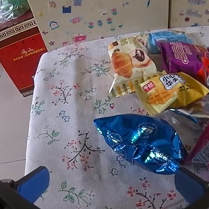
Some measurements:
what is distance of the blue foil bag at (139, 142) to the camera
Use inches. About 7.0 inches from the camera.
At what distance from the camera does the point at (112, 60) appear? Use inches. It's roughly 11.5 inches from the lens.
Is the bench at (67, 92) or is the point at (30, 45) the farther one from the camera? The point at (30, 45), by depth.
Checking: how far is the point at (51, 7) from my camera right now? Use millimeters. 341 millimeters.
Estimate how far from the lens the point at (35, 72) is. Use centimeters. Looks like 67.2 centimeters.
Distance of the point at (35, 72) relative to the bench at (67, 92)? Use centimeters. About 41.1 centimeters.
